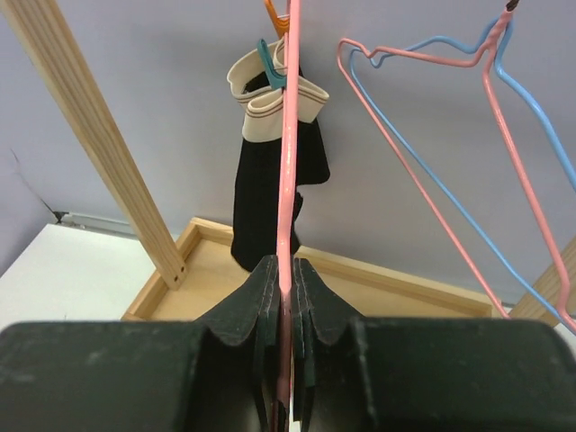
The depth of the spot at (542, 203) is 47.0 centimeters.
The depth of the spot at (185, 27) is 41.7 centimeters.
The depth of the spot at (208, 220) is 70.7 centimeters.
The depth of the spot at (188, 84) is 47.7 centimeters.
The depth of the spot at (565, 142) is 40.1 centimeters.
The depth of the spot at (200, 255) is 70.5 centimeters.
